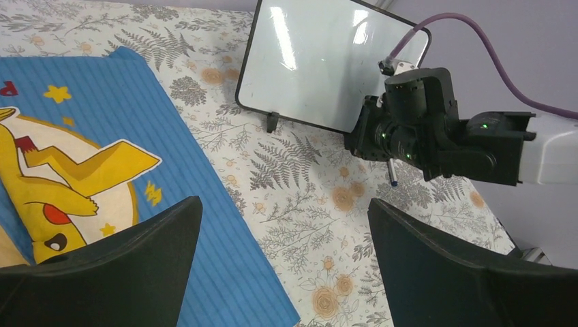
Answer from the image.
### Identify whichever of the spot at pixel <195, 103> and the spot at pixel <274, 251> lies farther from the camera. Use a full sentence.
Of the spot at pixel <195, 103> and the spot at pixel <274, 251>, the one with the larger depth is the spot at pixel <195, 103>.

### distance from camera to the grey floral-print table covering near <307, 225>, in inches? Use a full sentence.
The camera is separated from the grey floral-print table covering near <307, 225> by 17.8 inches.

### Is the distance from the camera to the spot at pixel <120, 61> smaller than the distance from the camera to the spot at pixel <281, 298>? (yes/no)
No.

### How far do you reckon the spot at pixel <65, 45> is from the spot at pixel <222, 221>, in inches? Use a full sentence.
From the spot at pixel <65, 45> to the spot at pixel <222, 221> it is 14.0 inches.

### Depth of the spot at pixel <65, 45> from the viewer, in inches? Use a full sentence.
Seen from the camera, the spot at pixel <65, 45> lies at a depth of 17.0 inches.

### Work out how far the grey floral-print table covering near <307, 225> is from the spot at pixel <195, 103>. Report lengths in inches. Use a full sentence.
Going straight from the grey floral-print table covering near <307, 225> to the spot at pixel <195, 103> covers 10.4 inches.

